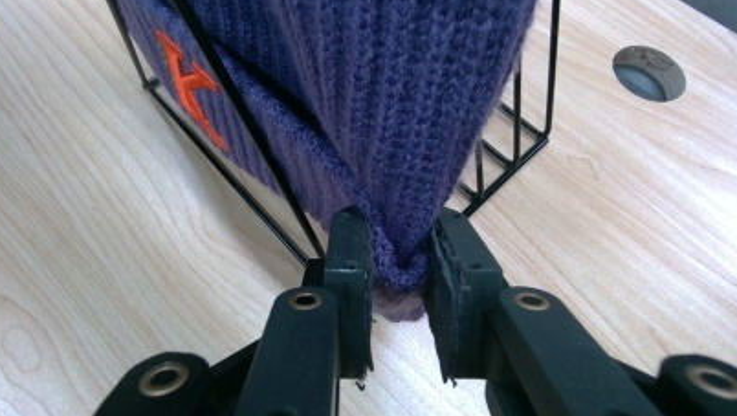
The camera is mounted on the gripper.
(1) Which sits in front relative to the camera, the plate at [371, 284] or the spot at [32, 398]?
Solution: not in frame
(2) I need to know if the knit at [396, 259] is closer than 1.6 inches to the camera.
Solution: no
